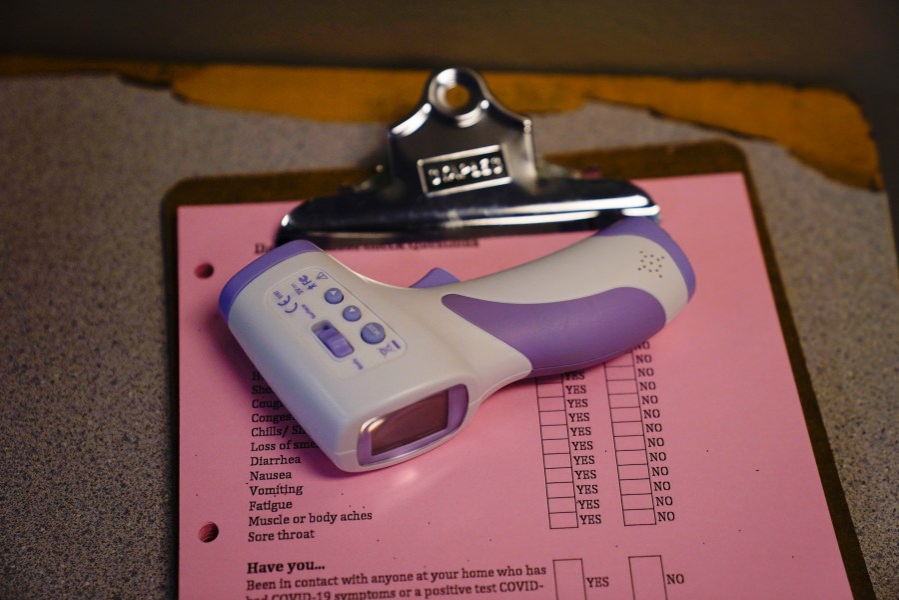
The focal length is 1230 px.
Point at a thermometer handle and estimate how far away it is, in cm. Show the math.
Location: (581, 297)
Edges: (471, 323), (691, 269)
Apparent size = √((691 − 471)² + (323 − 269)²) = 227 px
Physical size ≈ 7.4 cm
Distance from the camera = focal length × physical size ÷ apparent size = 1230 × 7.4 ÷ 227 = 40.1 cm
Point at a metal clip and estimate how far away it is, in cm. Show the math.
Location: (461, 179)
Edges: (285, 215), (638, 188)
Apparent size = √((638 − 285)² + (215 − 188)²) = 354 px
Physical size ≈ 12.7 cm
Distance from the camera = focal length × physical size ÷ apparent size = 1230 × 12.7 ÷ 354 = 44.1 cm
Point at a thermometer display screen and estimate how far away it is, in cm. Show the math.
Location: (414, 426)
Edges: (359, 453), (467, 399)
Apparent size = √((467 − 359)² + (453 − 399)²) = 121 px
Physical size ≈ 3.8 cm
Distance from the camera = focal length × physical size ÷ apparent size = 1230 × 3.8 ÷ 121 = 38.6 cm
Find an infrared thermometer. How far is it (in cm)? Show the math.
Location: (443, 333)
Edges: (259, 369), (694, 285)
Apparent size = √((694 − 259)² + (369 − 285)²) = 443 px
Physical size ≈ 14.0 cm
Distance from the camera = focal length × physical size ÷ apparent size = 1230 × 14.0 ÷ 443 = 38.9 cm
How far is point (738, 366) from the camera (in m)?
0.417
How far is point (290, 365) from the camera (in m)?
0.373
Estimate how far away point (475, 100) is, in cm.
44.3
